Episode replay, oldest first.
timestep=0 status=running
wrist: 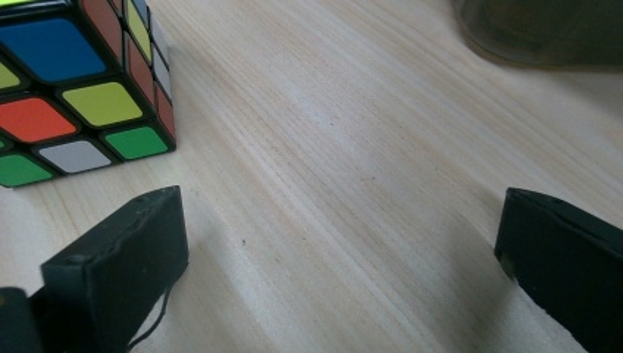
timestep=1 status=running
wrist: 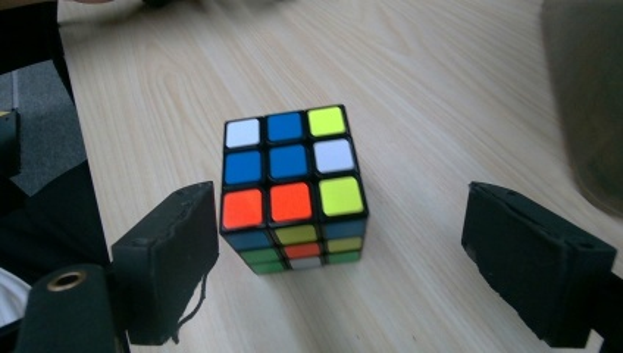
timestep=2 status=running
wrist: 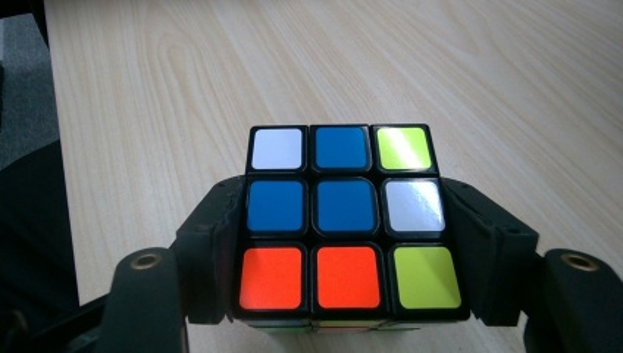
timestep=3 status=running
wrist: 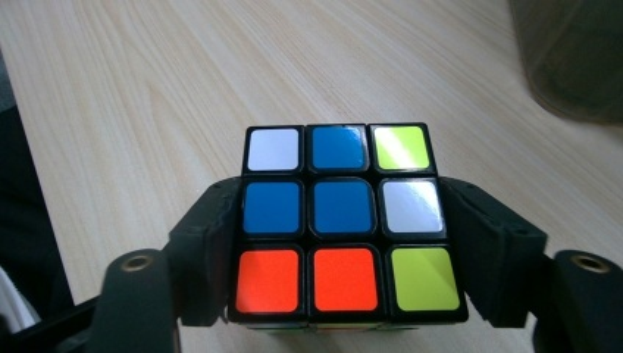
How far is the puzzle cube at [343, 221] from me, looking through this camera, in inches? 2.9 in
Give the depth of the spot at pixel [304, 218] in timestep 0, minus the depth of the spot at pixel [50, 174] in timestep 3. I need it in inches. -2.3 in
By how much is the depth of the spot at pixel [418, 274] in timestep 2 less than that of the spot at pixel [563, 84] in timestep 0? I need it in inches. 2.3 in
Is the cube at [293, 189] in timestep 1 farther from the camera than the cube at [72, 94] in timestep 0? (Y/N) Y
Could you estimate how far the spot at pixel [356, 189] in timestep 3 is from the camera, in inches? 3.0 in
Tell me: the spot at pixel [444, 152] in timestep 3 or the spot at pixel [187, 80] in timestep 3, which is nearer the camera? the spot at pixel [444, 152] in timestep 3
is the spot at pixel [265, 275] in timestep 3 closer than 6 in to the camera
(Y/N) Y
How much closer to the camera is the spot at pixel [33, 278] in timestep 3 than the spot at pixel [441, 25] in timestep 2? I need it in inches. 1.3 in
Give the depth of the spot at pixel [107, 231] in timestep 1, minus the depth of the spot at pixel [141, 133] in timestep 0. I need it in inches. 3.4 in
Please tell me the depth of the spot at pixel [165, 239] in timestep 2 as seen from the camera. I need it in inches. 5.6 in
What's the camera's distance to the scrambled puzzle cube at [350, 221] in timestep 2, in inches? 2.9 in
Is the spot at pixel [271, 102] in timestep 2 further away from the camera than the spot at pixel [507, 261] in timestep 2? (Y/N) Y
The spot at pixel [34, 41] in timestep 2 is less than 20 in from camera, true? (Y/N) N
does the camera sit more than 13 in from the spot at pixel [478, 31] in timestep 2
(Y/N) N
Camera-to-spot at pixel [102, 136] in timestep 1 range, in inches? 9.0 in
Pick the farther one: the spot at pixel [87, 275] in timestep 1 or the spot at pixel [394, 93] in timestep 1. the spot at pixel [394, 93] in timestep 1
